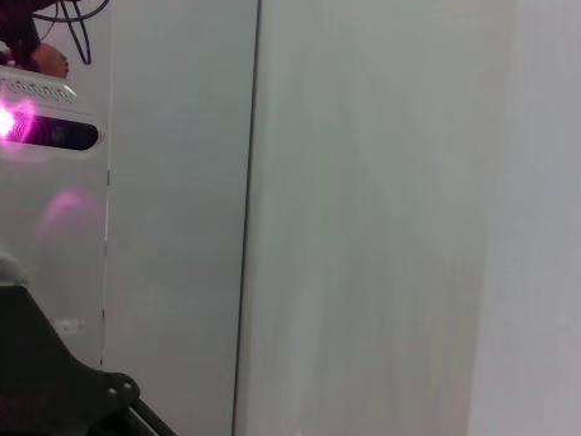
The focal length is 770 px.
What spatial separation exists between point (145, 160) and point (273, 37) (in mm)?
496

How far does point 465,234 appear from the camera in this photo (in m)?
1.157

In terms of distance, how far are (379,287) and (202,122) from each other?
37.16 inches

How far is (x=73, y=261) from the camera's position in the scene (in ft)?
7.061

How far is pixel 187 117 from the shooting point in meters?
2.160

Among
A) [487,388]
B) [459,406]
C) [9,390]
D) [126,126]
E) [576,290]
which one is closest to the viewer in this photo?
[9,390]

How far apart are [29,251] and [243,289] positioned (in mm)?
613

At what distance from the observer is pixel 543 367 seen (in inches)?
27.88

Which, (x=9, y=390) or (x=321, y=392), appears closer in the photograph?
(x=9, y=390)

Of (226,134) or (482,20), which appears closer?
(482,20)

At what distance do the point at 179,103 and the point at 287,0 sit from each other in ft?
1.398

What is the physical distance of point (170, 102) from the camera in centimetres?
214.3

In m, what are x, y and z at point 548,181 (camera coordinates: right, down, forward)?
(0.234, -0.034, 0.711)

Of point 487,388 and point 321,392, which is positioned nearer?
point 487,388

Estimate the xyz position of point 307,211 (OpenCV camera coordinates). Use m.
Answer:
(0.039, -0.015, 1.796)

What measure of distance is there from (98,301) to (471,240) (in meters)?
1.341

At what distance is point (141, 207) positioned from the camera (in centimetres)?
217.3

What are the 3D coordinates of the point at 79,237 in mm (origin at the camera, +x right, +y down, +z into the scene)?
(-592, 54, 2145)

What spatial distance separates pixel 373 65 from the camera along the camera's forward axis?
4.919 feet

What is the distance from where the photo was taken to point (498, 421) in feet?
2.520

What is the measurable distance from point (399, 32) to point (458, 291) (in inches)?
20.05

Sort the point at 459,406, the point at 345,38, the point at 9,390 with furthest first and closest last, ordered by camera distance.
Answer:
1. the point at 345,38
2. the point at 459,406
3. the point at 9,390

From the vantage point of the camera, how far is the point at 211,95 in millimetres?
2161
